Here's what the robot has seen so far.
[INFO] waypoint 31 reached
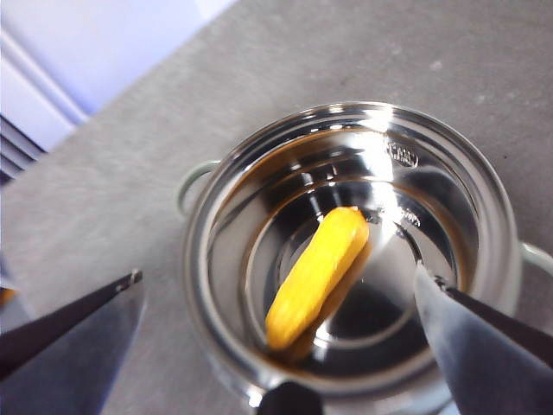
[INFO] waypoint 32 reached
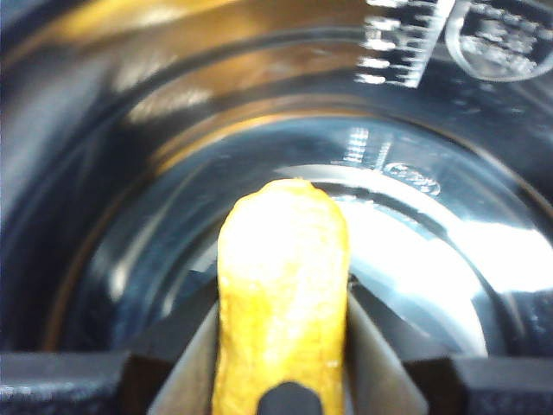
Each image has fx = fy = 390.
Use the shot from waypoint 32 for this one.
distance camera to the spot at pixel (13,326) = 101 millimetres
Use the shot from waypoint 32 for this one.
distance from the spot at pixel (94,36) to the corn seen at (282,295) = 76 millimetres
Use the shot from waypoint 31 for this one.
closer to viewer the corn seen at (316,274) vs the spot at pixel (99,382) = The spot at pixel (99,382)
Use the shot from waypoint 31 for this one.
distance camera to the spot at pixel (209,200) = 328 millimetres
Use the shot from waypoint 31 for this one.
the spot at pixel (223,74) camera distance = 618 millimetres
